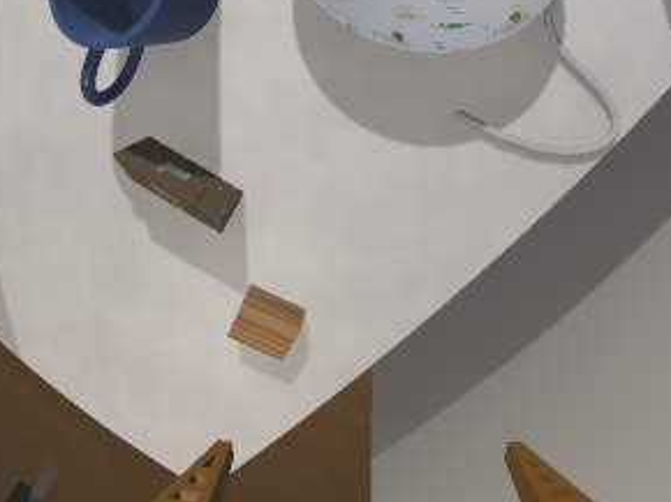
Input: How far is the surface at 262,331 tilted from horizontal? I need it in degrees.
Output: around 0°
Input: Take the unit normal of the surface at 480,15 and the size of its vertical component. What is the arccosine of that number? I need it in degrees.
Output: around 43°
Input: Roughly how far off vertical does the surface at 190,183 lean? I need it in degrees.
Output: around 1°
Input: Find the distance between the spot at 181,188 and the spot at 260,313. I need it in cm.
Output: around 11.4cm
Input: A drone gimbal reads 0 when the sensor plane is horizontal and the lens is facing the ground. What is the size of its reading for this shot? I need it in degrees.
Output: around 25°
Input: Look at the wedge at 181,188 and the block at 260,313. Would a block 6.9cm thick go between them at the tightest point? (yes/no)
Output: no
